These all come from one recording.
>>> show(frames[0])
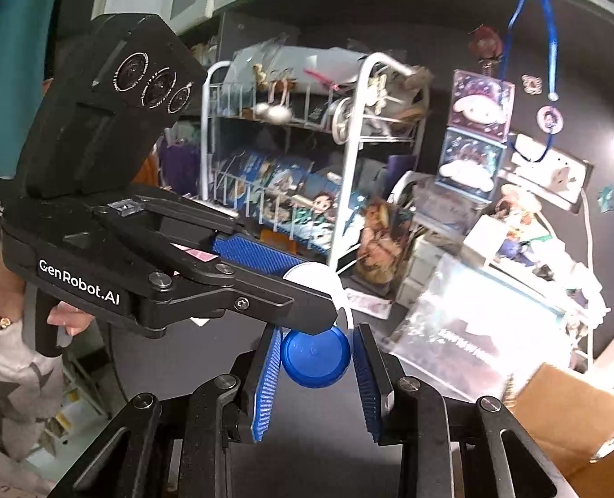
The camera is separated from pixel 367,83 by 270 mm.
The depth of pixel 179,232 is 141 mm.
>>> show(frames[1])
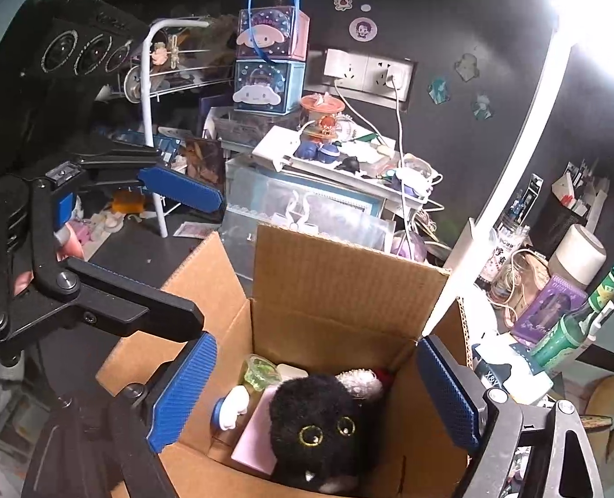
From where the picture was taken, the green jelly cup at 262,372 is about 251 mm away.
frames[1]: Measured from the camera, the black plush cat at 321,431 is 179 mm away.
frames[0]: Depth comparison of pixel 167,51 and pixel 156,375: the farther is pixel 156,375.
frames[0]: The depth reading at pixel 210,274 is 87 mm.
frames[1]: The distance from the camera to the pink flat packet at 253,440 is 198 mm.
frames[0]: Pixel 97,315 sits 61 mm from the camera.
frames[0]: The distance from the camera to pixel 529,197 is 300 mm.
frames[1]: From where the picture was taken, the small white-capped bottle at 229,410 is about 205 mm away.
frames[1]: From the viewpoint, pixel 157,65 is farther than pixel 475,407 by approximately 233 mm.
